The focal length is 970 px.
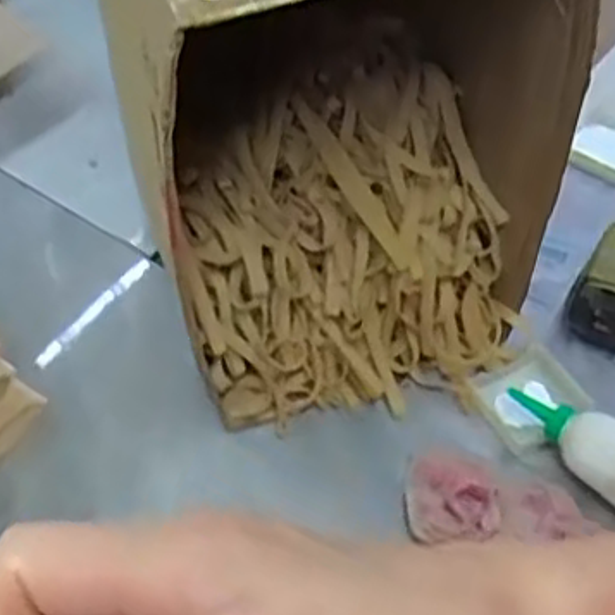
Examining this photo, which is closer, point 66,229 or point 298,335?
point 298,335

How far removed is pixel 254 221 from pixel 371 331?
133mm

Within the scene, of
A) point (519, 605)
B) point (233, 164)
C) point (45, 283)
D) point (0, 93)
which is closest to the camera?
point (519, 605)

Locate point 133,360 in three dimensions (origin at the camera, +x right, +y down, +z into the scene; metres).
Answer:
(-0.138, 0.042, 0.783)

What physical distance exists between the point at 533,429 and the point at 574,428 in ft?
0.129

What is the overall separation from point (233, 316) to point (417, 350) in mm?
152

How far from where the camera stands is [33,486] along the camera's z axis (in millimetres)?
775

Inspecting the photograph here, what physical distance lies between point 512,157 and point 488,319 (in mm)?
159

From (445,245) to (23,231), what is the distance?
0.401 metres

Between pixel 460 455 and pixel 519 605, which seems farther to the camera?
pixel 460 455

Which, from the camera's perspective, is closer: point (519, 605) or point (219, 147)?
point (519, 605)

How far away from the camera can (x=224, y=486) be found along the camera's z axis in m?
0.738

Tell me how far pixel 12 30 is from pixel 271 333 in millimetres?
456

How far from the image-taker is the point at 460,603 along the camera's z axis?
0.737 feet

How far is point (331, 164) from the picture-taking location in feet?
2.402

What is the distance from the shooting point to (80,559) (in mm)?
219

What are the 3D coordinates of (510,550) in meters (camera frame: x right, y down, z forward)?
(0.051, 0.061, 0.249)

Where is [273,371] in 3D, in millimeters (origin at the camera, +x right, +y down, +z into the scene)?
(-27, 49, 763)

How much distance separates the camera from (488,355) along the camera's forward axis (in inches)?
31.13

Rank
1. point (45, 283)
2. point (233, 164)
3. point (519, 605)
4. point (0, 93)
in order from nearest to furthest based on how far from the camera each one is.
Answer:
point (519, 605) → point (233, 164) → point (45, 283) → point (0, 93)

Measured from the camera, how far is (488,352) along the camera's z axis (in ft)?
2.597

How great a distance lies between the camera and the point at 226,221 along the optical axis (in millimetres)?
716

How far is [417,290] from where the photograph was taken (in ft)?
2.457
